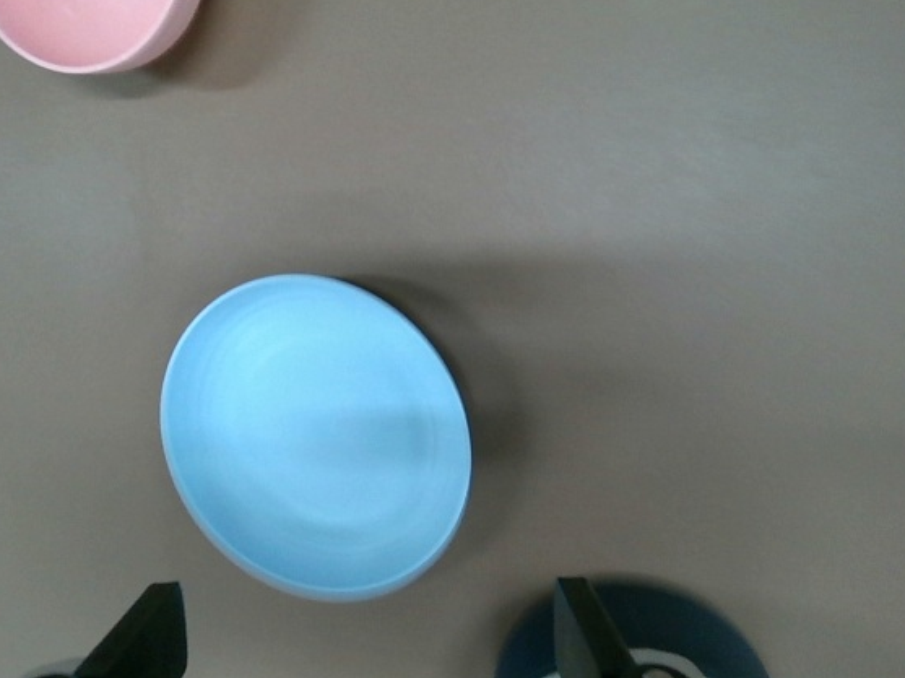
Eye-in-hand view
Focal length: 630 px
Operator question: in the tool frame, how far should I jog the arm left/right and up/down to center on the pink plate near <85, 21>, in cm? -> 17.6 left / 23.2 up
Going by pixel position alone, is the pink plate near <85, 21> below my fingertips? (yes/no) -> no
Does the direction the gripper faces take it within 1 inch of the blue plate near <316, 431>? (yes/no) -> no
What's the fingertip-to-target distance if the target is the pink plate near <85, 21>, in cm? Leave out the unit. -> 36.9
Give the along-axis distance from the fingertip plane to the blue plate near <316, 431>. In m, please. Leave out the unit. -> 0.233
